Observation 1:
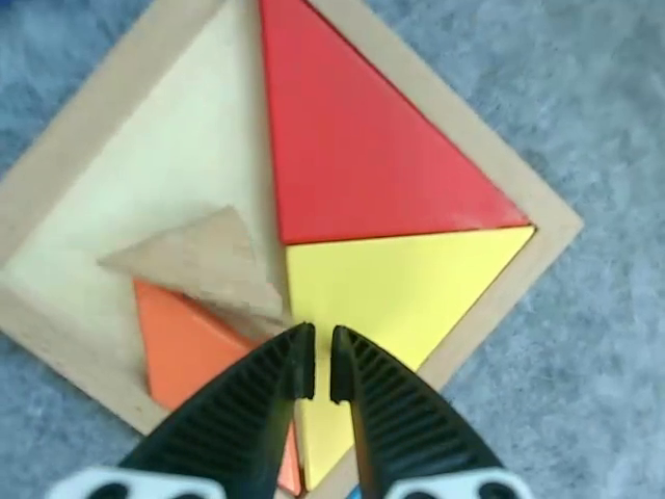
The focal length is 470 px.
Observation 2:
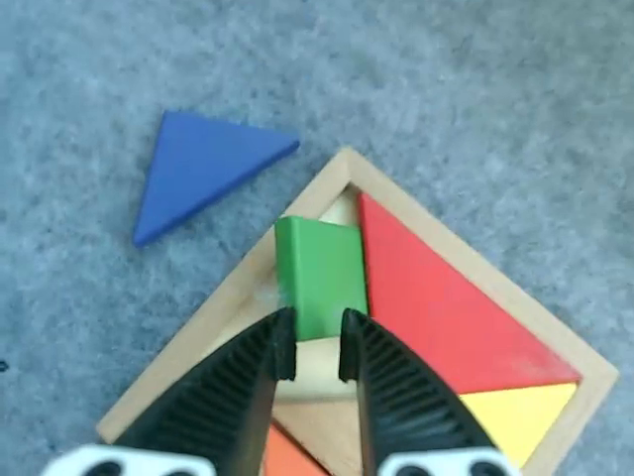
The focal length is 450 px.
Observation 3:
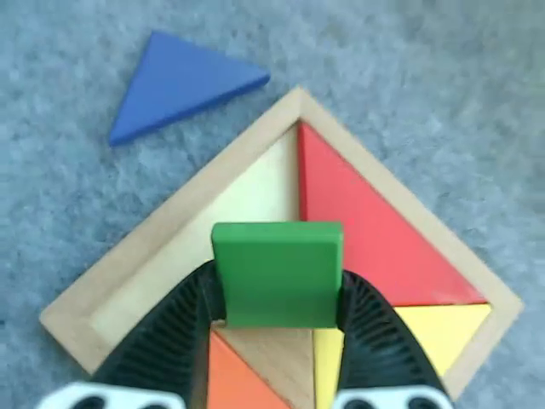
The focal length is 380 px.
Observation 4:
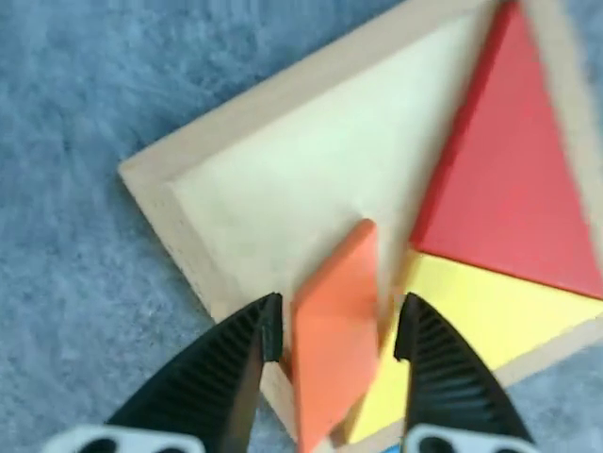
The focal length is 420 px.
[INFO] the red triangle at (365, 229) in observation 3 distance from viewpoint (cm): 14.1
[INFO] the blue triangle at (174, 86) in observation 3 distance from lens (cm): 14.0
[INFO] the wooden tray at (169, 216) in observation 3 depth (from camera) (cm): 13.2
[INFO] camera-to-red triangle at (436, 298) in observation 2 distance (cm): 14.8
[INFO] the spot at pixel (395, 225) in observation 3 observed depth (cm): 14.3
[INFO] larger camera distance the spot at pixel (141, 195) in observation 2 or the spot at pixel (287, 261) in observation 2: spot at pixel (141, 195) in observation 2
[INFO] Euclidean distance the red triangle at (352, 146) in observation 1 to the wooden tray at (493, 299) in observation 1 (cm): 5.6
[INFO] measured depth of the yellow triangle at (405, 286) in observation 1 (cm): 12.5
